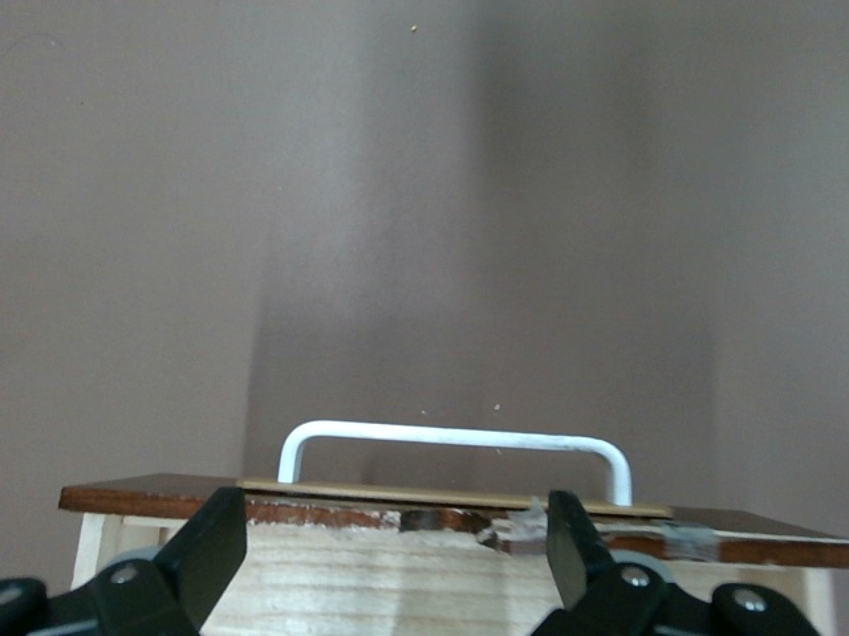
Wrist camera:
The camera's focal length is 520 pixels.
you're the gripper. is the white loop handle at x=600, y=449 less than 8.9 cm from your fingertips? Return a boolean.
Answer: false
